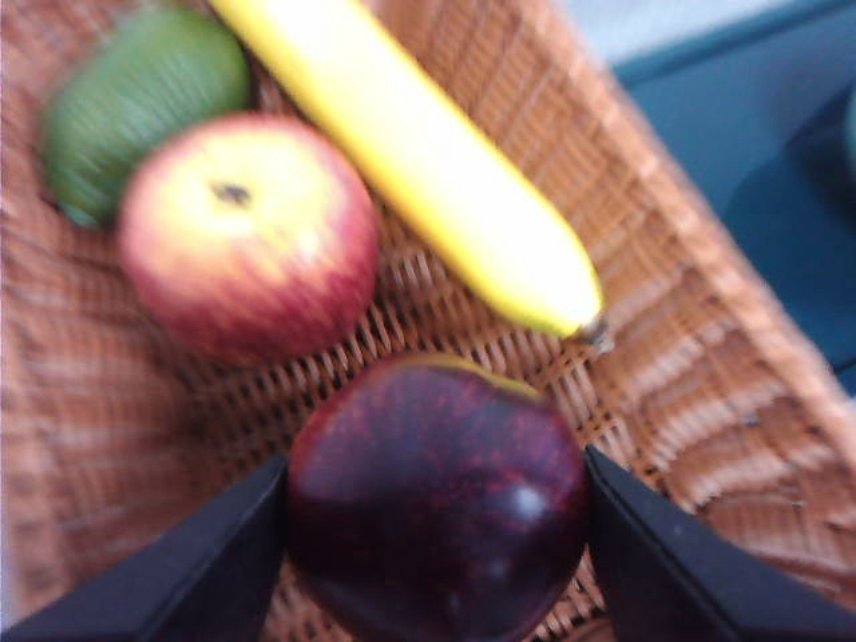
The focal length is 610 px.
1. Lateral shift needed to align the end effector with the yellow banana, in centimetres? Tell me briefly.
0.4cm to the left.
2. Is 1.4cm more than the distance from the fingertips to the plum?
no
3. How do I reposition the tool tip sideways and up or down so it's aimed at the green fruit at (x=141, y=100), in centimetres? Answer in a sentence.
Adjust 9.2cm to the left and 6.9cm up.
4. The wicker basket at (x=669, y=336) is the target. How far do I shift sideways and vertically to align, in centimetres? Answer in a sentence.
Jog 6.8cm to the right and 0.4cm up.
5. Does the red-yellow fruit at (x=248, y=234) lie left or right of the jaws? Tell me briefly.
Left.
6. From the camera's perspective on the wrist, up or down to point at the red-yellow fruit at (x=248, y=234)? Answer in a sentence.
Move the hand up.
